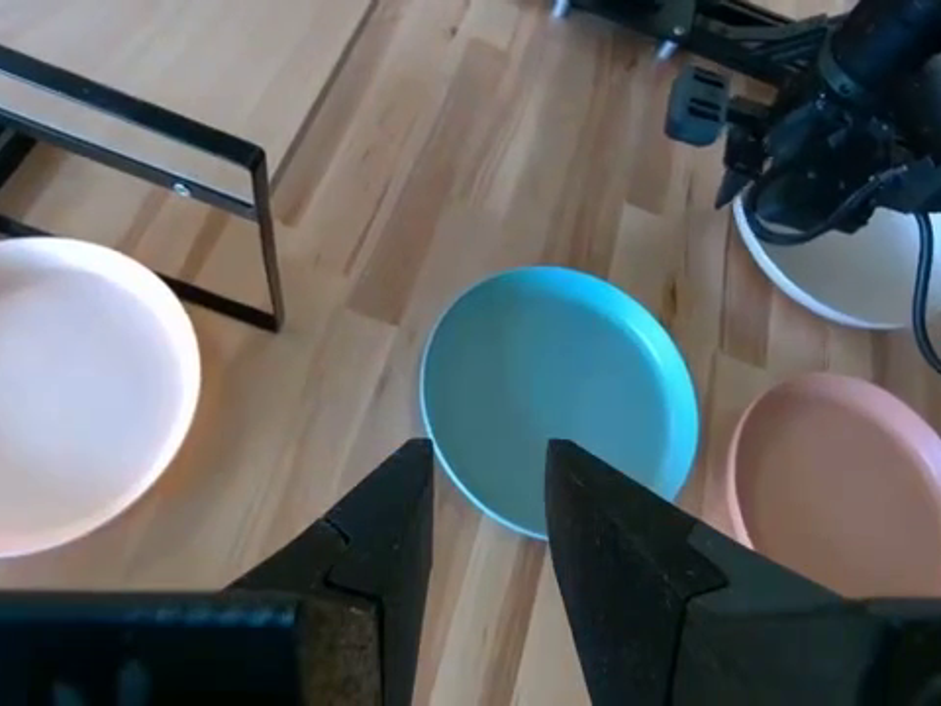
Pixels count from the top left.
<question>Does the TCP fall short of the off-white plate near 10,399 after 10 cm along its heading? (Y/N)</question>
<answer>Y</answer>
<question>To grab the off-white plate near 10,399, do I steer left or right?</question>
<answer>left</answer>
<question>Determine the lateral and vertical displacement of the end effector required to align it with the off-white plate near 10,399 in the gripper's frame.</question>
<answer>left 25.8 cm, down 9.0 cm</answer>
